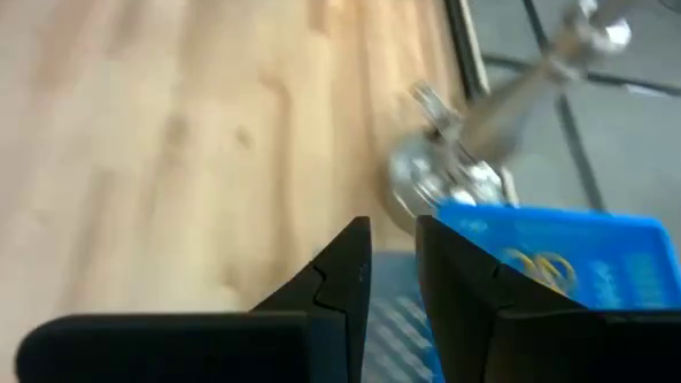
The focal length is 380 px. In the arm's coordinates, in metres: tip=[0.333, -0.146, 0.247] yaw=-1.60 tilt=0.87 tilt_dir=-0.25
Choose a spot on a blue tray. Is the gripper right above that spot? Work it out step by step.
Blue tray: pixel (621, 274)
Going straight down, the gripper lands at: (305, 326)
Error right in the image ≈ 0.187 m
Error up in the image ≈ 0.019 m
Image right, in the arm's axes = (cos(yaw), sin(yaw)) = (cos(-1.60), sin(-1.60)) = (-0.029, -1.000)
Image up, in the arm's axes = (-sin(yaw), cos(yaw)) = (1.000, -0.029)
Move = error right × image right + error up × image up = 0.187 × (-0.029, -1.000) + 0.019 × (1.000, -0.029) = (0.014, -0.188) m
New position = tip + move = (0.333, -0.146) + (0.014, -0.188) = (0.347, -0.334) m
Distance to move = √(0.014² + (-0.188)²) = 0.189 m
Lined up (within 0.02 m)? 0.189 ≥ 0.02, so no
